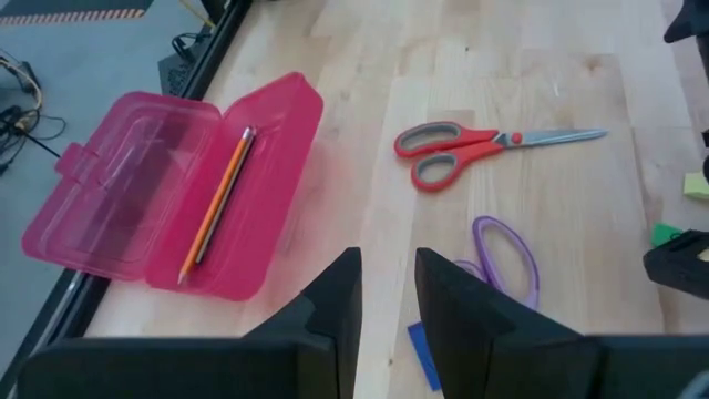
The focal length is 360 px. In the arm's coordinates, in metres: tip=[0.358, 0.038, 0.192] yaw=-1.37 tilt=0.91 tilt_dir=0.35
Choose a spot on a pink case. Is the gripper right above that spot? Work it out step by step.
Pink case: pixel (114, 226)
Going straight down, the gripper lands at: (420, 358)
Error right in the picture ≈ -0.310 m
Error up in the picture ≈ 0.136 m
Picture right, in the arm's axes = (cos(yaw), sin(yaw)) = (cos(-1.37), sin(-1.37)) = (0.199, -0.980)
Picture up, in the arm's axes = (-sin(yaw), cos(yaw)) = (0.980, 0.199)
Move = error right * picture right + error up * picture up = -0.310 * (0.199, -0.980) + 0.136 * (0.980, 0.199) = (0.072, 0.331) m
New position = tip + move = (0.358, 0.038) + (0.072, 0.331) = (0.430, 0.369) m
Length of the move = sqrt(0.072^2 + 0.331^2) = 0.339 m
Lined up (within 0.02 m)? 0.339 >= 0.02, so no
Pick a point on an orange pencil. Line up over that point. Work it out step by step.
Orange pencil: pixel (217, 203)
Going straight down, the gripper lands at: (420, 358)
Error right in the picture ≈ -0.193 m
Error up in the picture ≈ 0.151 m
Picture right, in the arm's axes = (cos(yaw), sin(yaw)) = (cos(-1.37), sin(-1.37)) = (0.199, -0.980)
Picture up, in the arm's axes = (-sin(yaw), cos(yaw)) = (0.980, 0.199)
Move = error right * picture right + error up * picture up = -0.193 * (0.199, -0.980) + 0.151 * (0.980, 0.199) = (0.110, 0.219) m
New position = tip + move = (0.358, 0.038) + (0.110, 0.219) = (0.468, 0.257) m
Length of the move = sqrt(0.110^2 + 0.219^2) = 0.245 m
Lined up before the move (within 0.02 m)? 0.245 >= 0.02, so no
